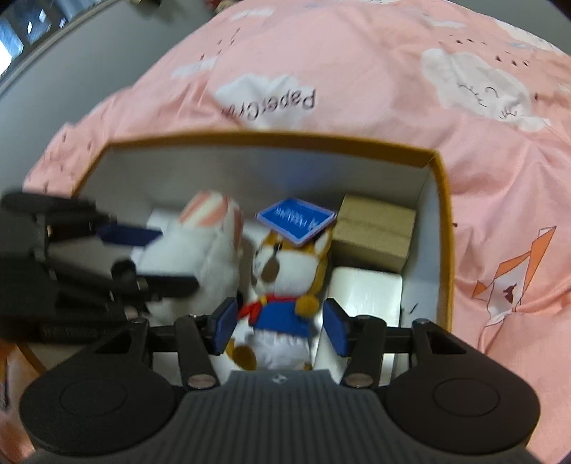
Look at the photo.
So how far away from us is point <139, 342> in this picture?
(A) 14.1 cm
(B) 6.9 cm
B
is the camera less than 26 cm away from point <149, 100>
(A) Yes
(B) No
B
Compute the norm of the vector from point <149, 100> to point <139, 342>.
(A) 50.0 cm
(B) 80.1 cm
A
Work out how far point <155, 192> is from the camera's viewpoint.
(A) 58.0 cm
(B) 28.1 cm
B
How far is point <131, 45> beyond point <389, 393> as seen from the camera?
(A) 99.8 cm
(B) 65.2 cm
A
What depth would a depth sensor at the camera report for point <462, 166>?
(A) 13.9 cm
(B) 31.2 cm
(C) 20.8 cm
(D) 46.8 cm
C
